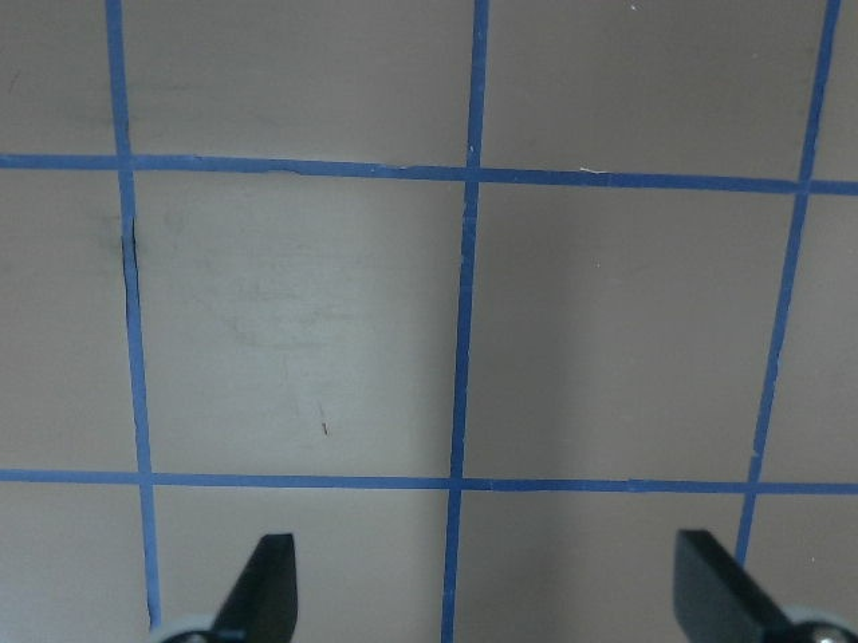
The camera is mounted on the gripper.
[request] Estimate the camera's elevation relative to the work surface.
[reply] around 0.447 metres
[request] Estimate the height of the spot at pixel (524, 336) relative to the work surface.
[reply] around 0.000 metres
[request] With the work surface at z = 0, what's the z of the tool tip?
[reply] around 0.305 metres
